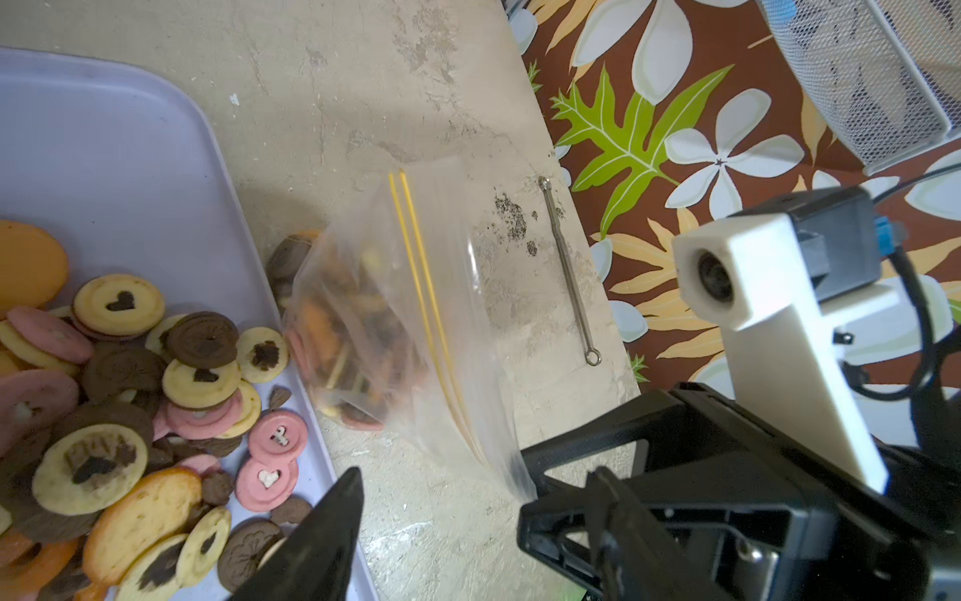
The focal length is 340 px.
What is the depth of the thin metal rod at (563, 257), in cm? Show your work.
Actual size: about 24.8 cm
Opposite edges: (540, 177), (595, 365)
Apparent size = sqrt((595 - 540)^2 + (365 - 177)^2) = 196 px
Depth = focal length * actual size / apparent size = 340 * 24.8 / 196 = 43.0 cm
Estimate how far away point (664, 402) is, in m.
0.148
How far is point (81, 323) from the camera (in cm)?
15.5
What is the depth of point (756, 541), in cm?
9.7
